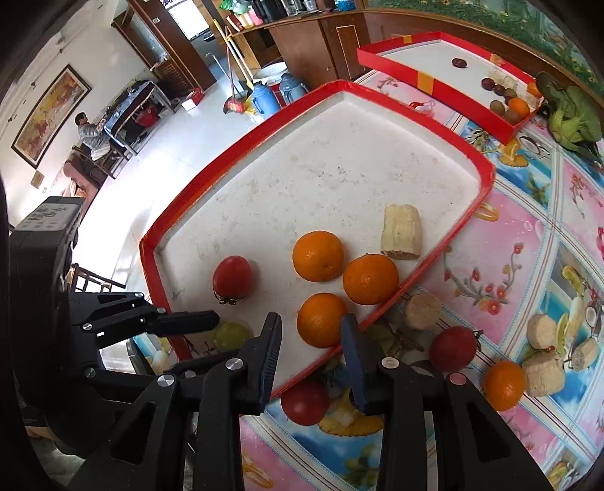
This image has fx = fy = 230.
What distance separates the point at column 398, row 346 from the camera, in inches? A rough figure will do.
6

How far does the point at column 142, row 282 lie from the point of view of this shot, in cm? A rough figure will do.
136

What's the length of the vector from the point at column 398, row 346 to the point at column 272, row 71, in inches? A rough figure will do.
74

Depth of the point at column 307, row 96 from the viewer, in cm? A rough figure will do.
21

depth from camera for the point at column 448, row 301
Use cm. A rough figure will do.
15

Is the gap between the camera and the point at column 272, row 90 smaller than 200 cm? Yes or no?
Yes

